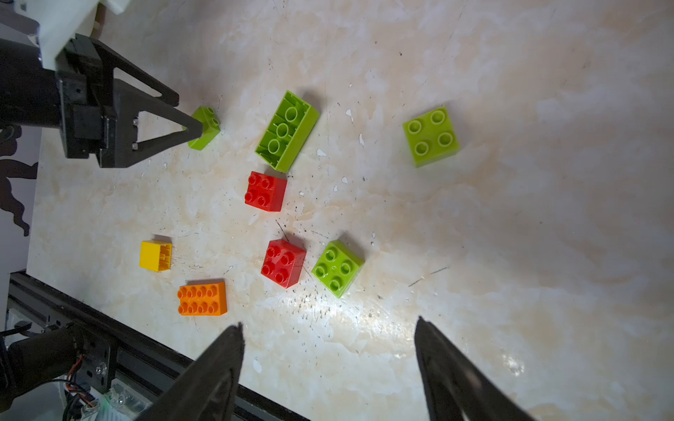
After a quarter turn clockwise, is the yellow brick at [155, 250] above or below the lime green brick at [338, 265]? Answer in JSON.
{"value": "above"}

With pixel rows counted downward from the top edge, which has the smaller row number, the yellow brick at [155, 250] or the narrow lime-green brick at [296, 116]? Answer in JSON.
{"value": "the narrow lime-green brick"}

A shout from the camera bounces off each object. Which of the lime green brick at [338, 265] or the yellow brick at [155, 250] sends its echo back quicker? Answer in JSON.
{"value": "the lime green brick"}

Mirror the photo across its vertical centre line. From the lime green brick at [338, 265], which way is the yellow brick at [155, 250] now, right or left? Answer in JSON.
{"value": "right"}

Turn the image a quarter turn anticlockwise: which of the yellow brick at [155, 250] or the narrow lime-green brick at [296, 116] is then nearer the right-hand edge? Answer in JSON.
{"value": "the yellow brick"}

